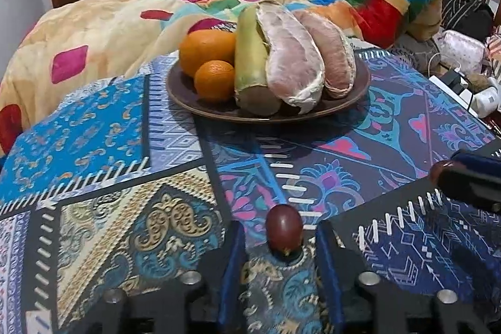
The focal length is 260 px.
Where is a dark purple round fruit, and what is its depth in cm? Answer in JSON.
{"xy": [284, 225], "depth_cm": 12.9}
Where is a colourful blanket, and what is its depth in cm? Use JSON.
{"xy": [86, 41], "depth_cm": 40.2}
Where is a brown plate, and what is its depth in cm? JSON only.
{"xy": [179, 85], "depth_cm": 22.1}
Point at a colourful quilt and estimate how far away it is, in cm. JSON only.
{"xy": [114, 192], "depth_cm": 15.6}
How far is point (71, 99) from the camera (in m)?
0.327
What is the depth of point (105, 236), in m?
0.133
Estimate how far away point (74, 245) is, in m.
0.124
